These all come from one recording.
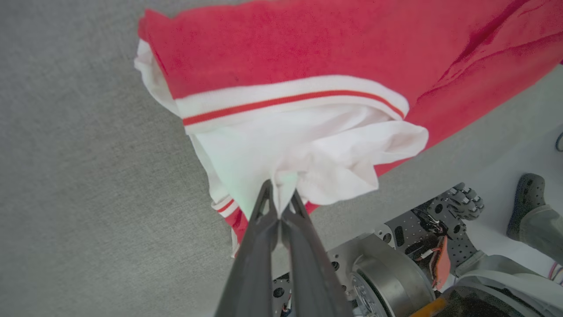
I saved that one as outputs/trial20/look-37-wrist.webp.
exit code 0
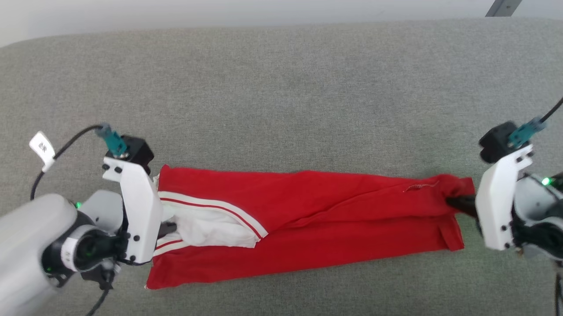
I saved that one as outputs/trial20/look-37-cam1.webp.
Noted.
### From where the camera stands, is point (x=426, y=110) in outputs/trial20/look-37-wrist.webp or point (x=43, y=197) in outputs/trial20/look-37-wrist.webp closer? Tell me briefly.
Pretty sure it's point (x=43, y=197) in outputs/trial20/look-37-wrist.webp.

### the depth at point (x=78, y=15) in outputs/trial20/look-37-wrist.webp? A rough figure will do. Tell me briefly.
125 millimeters or so.

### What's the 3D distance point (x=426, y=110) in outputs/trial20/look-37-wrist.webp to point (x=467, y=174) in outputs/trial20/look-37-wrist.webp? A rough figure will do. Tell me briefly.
101 millimeters

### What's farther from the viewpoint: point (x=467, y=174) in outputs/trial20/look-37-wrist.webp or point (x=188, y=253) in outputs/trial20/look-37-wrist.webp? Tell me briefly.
Point (x=467, y=174) in outputs/trial20/look-37-wrist.webp is the farther one.

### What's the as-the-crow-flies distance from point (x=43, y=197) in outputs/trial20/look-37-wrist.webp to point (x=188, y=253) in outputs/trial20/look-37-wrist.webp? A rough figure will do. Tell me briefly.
111 millimeters

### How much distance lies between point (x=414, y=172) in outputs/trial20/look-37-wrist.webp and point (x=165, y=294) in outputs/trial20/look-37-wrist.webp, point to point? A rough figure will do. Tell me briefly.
Estimated: 254 millimeters.

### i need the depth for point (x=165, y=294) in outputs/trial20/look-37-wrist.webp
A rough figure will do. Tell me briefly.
That's 186 millimeters.

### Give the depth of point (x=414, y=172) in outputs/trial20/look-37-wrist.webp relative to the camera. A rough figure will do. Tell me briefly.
It's 207 millimeters away.

